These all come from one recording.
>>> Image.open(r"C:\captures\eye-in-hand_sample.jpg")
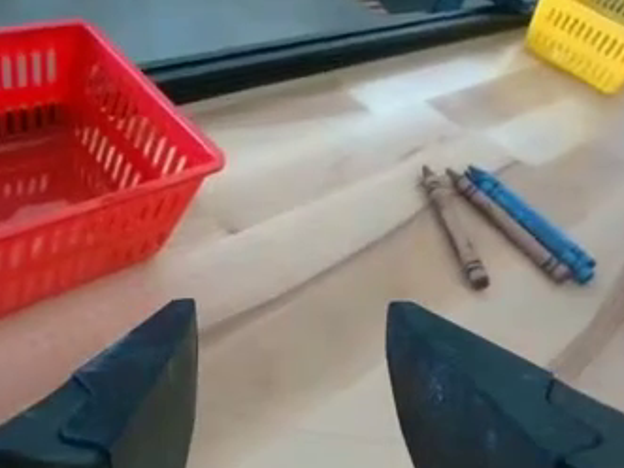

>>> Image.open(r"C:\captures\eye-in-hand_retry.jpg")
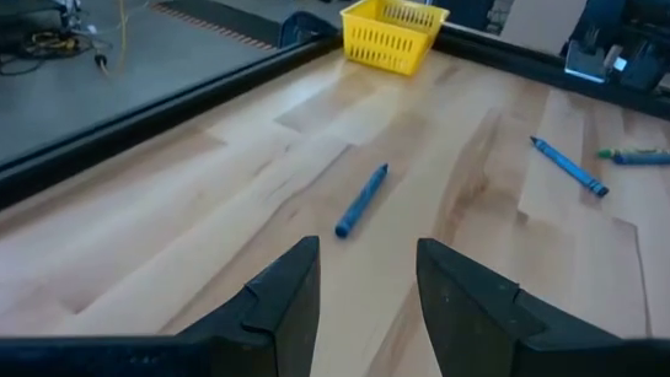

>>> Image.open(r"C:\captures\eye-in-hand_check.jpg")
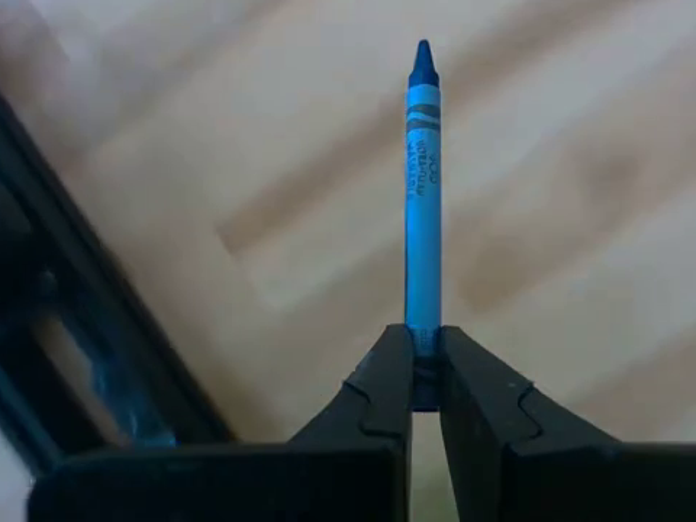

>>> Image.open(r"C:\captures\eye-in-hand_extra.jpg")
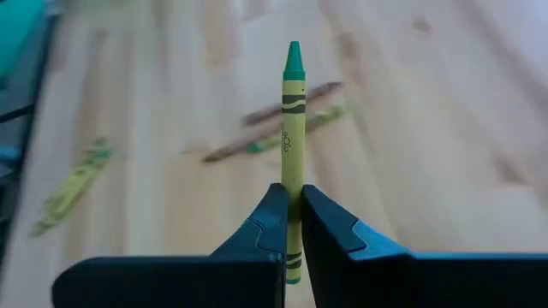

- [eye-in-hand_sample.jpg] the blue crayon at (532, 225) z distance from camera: 0.360 meters
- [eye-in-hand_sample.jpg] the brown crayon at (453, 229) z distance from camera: 0.345 meters
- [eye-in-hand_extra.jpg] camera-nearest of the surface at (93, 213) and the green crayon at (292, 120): the green crayon at (292, 120)
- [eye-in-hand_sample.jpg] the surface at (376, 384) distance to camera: 0.256 meters
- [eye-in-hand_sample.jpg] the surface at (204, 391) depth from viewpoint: 0.227 meters
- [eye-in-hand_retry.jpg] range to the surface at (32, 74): 2.048 meters
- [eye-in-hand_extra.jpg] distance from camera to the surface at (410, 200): 0.198 meters
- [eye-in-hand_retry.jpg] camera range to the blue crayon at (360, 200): 0.282 meters
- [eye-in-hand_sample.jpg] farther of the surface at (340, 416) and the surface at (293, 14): the surface at (293, 14)
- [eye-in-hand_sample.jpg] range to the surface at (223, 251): 0.279 meters
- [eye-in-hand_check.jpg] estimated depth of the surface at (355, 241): 0.187 meters
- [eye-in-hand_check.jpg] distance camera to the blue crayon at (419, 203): 0.107 meters
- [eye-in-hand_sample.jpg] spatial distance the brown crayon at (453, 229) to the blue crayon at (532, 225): 0.050 meters
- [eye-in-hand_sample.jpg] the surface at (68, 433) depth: 0.059 meters
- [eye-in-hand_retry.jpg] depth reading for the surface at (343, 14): 0.475 meters
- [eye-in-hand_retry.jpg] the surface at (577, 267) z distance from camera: 0.265 meters
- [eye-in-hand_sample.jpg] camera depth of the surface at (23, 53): 0.256 meters
